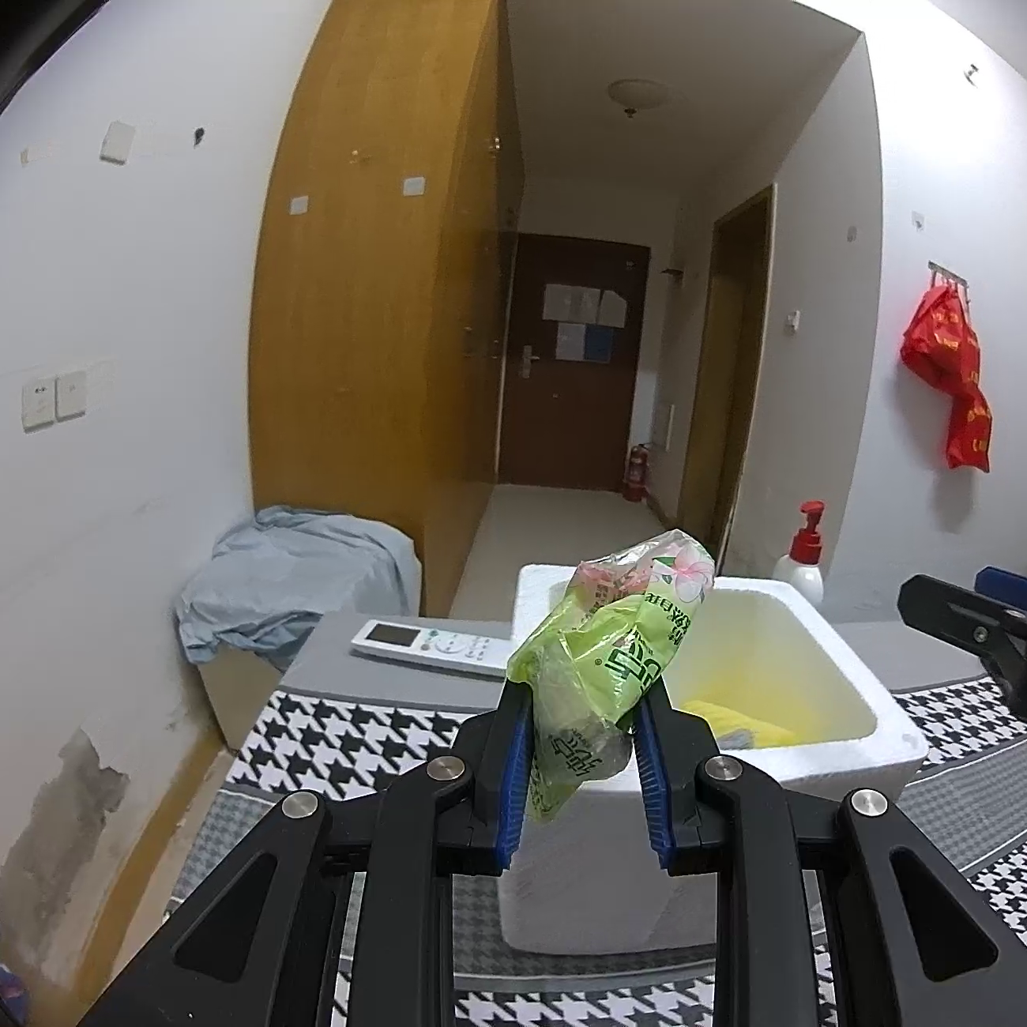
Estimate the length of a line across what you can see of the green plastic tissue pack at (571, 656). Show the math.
Actual span ≈ 2.9 cm
Edges: (528, 636), (645, 692)
Span in the image = sqrt((645 - 528)^2 + (692 - 636)^2) = 130 px
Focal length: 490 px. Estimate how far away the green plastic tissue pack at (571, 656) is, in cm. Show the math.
Distance = focal length * actual span / span in the image = 490 * 2.9 / 130 = 10.9 cm
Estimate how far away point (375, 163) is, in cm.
95.5
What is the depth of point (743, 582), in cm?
30.4
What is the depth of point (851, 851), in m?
0.056
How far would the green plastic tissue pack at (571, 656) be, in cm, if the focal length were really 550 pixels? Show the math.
Distance = focal length * actual span / span in the image = 550 * 2.9 / 130 = 12.3 cm
